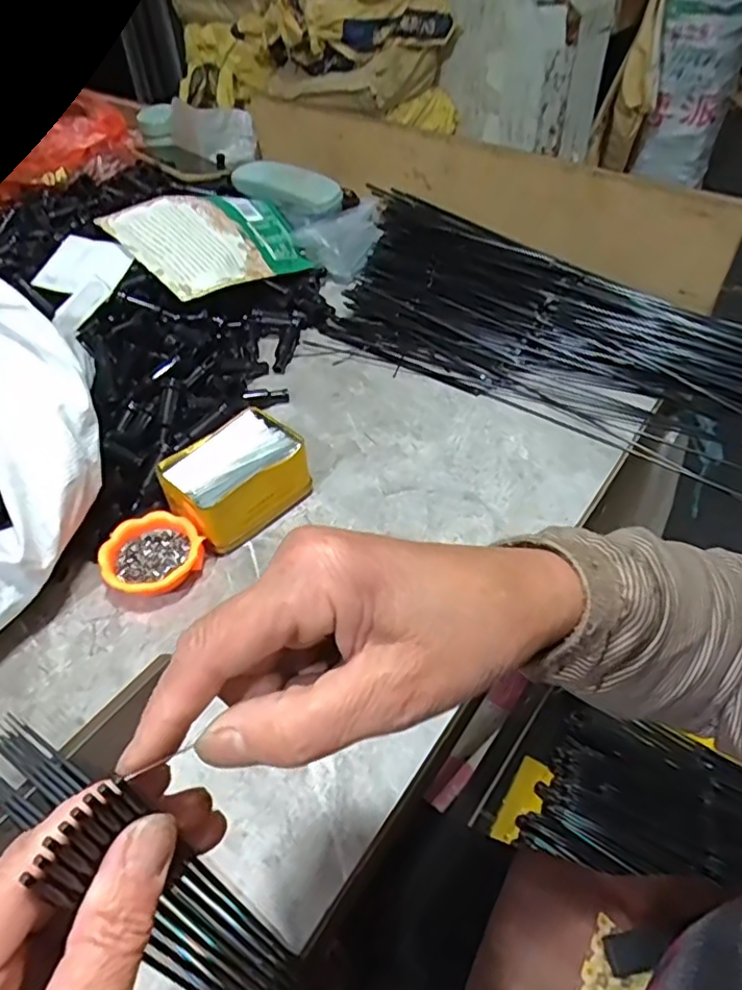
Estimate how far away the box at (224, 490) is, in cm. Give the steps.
Endpoints: (175, 514), (300, 437)
Real span: about 12.7 cm
Span in the image = sqrt((300 - 175)^2 + (514 - 437)^2) = 147 px
Focal length: about 630 px
Distance from the camera = focal length * real span / span in the image = 630 * 12.7 / 147 = 54.4 cm
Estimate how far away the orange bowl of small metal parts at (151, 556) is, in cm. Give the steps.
Endpoints: (97, 556), (205, 556)
Real span: about 8.7 cm
Span in the image = 205 - 97 = 108 px
Distance from the camera = focal length * real span / span in the image = 630 * 8.7 / 108 = 50.8 cm
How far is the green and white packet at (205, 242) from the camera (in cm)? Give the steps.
Endpoints: (96, 222), (312, 268)
Real span: about 26.7 cm
Span in the image = sqrt((312 - 96)^2 + (268 - 222)^2) = 221 px
Distance from the camera = focal length * real span / span in the image = 630 * 26.7 / 221 = 76.1 cm
